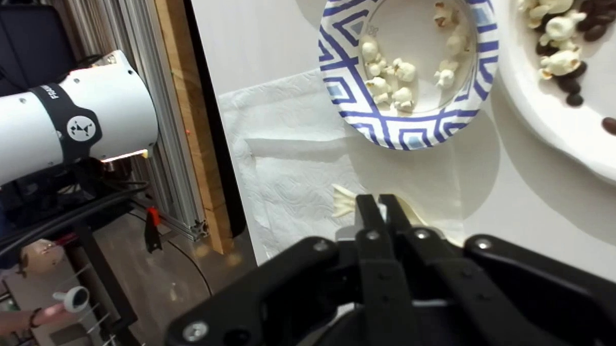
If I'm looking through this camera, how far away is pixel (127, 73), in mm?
It's 603mm away.
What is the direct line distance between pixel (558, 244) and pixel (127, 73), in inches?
I'd say 24.2in.
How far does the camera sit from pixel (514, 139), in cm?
27.8cm.
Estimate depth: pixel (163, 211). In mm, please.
Pixel (163, 211) sits about 749mm away.
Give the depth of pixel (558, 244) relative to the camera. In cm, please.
Roughly 28.3cm from the viewpoint.
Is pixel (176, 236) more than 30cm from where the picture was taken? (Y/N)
Y
